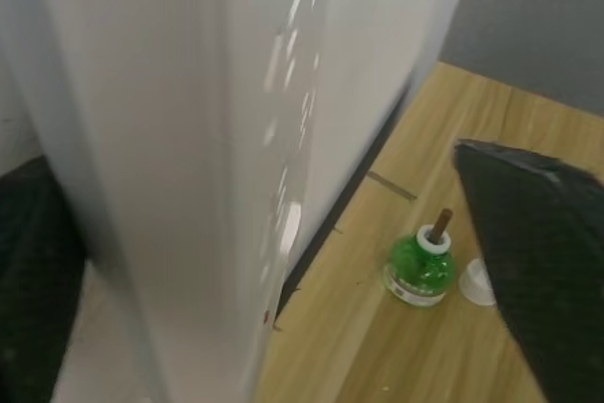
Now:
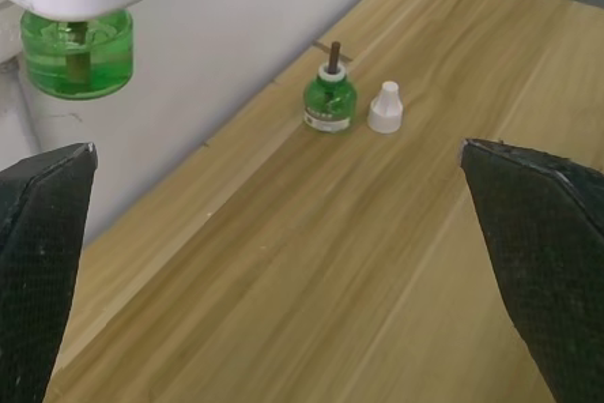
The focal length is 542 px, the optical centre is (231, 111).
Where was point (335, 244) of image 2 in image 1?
out of view
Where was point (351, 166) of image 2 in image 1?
[461, 357]
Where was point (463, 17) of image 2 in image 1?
[516, 139]
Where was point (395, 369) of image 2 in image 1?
out of view
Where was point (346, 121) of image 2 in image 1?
[442, 295]
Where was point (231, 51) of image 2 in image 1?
[307, 207]
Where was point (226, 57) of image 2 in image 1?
[303, 217]
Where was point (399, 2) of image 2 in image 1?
[444, 118]
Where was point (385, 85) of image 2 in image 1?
hidden
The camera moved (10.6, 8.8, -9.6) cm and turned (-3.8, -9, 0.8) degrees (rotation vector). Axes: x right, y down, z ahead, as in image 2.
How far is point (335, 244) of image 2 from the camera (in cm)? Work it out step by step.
In image 1: out of view, so can't triangulate
Estimated depth: about 36.3 cm
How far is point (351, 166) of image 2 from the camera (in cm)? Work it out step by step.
In image 1: (461, 357)
Lens distortion: small
Corrected for the turn = (461, 357) rotated by (3.8, 9, -0.8) degrees = (565, 329)
Shift in x = 565 - 351 = 214 px
Pixels from centre = 565 - 231 = 334 px
Depth = (focal length * move right - pixels from centre * move ahead) / shift = (542 * 10.6 - 334 * (-9.6)) / 214 = (5745.2 - (-3206.4)) / 214 = 8951.6 / 214 = 41.8 cm
